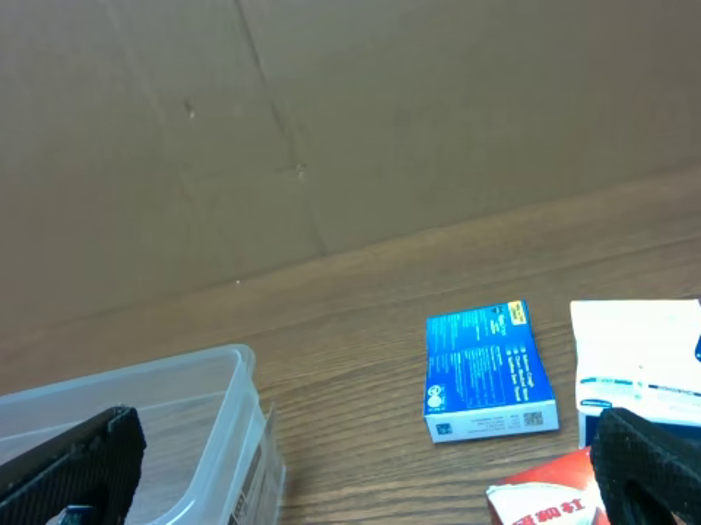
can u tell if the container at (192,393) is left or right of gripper left
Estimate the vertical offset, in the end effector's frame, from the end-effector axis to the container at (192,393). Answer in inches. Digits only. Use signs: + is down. 5.6
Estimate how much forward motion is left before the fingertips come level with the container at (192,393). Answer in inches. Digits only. 7.1
